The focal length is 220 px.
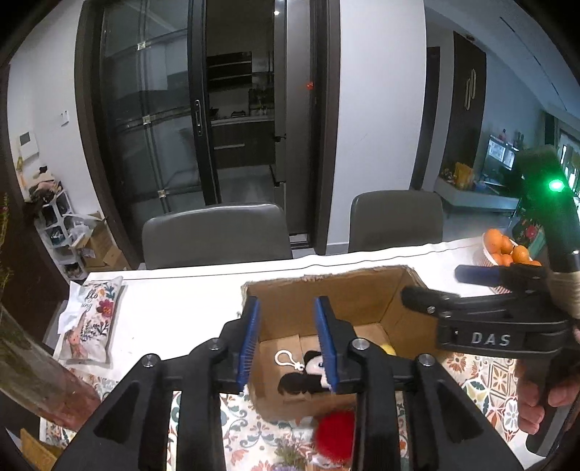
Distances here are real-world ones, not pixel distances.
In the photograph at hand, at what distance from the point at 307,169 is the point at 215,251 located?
1.146 metres

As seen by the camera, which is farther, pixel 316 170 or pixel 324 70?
pixel 316 170

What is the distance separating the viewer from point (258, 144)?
285.8cm

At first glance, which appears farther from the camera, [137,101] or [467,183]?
[467,183]

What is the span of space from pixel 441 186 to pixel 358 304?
8.687 ft

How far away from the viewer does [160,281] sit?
1.512ft

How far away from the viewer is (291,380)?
267mm

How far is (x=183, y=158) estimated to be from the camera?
46.75 inches

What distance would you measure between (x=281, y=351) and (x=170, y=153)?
4.301ft

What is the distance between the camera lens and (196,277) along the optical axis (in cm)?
47.5

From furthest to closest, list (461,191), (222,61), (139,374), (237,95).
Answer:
1. (237,95)
2. (222,61)
3. (461,191)
4. (139,374)

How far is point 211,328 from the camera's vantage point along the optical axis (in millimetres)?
374

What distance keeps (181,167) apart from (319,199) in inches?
35.60

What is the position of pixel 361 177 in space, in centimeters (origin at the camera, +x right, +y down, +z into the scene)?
(47.1, -43.4, 130.8)

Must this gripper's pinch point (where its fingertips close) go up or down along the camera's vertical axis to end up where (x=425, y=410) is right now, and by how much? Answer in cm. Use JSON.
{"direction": "down", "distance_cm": 1.8}

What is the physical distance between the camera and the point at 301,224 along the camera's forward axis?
1780mm

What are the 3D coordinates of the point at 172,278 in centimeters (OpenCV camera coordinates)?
(-27.0, 7.5, 47.1)

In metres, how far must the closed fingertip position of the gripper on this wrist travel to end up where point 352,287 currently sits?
0.185

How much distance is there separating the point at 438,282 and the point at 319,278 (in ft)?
1.245

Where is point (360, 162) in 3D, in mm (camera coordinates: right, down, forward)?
(448, -512, 1241)

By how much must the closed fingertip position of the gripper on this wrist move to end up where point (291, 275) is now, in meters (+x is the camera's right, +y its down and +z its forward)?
(0.009, 0.029, 0.352)

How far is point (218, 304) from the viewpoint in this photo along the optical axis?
42.0cm

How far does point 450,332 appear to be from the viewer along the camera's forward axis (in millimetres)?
90

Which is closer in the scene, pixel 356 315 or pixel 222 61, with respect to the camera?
pixel 356 315

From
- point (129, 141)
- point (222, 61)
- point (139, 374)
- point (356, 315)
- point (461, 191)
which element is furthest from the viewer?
point (222, 61)

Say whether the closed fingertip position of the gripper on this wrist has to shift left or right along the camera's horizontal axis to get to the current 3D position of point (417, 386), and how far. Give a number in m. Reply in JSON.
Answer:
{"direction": "right", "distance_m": 0.048}

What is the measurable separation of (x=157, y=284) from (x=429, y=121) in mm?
3165
